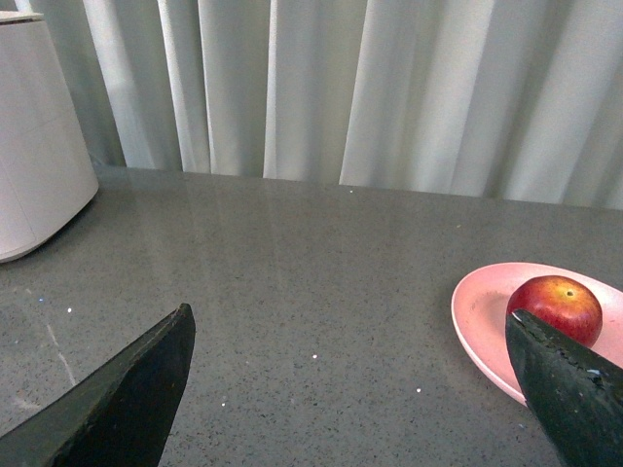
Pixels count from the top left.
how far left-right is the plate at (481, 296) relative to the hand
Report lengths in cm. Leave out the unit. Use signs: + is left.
-19.3
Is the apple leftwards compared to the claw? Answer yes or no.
No.
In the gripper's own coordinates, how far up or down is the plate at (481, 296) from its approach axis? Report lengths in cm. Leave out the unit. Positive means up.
-21.8
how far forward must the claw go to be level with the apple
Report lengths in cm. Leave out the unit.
20.3
